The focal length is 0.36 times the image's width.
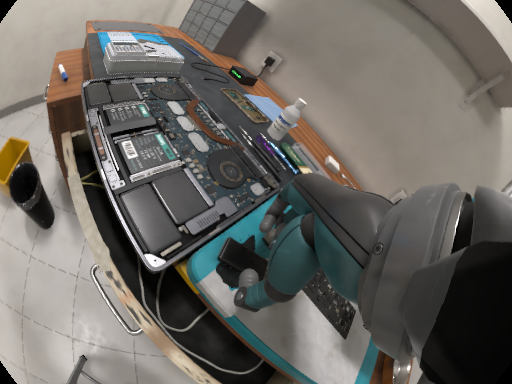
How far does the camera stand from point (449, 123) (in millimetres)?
372

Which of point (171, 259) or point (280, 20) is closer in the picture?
point (171, 259)

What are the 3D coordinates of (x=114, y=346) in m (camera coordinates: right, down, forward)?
(-0.606, 0.662, 0.419)

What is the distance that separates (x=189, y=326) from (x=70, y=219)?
3.060ft

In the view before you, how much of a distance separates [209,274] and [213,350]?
5.49 inches

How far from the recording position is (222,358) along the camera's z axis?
0.591 ft

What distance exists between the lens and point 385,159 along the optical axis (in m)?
0.585

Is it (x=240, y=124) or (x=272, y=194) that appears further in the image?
(x=240, y=124)

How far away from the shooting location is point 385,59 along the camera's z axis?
1.433 ft

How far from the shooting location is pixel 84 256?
55.8cm

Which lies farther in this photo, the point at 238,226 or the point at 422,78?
the point at 422,78

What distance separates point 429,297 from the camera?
12 millimetres

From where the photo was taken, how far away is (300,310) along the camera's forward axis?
19.0 cm

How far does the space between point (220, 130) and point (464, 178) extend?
2.889 ft

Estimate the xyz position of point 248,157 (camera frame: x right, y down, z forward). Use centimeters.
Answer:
(-1.3, -5.9, 31.2)

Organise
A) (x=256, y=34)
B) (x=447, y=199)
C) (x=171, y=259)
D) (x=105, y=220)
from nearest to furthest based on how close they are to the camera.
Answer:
(x=447, y=199) < (x=171, y=259) < (x=105, y=220) < (x=256, y=34)

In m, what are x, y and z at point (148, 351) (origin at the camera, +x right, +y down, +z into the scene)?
(-0.473, 0.702, 0.496)

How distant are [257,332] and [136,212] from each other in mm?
172

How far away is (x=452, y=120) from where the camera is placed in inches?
14.15

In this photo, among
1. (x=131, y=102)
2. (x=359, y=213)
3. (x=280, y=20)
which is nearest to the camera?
(x=359, y=213)

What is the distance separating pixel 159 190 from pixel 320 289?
24.4 centimetres

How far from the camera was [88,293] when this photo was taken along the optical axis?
485 millimetres

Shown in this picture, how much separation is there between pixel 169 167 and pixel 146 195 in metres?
0.051
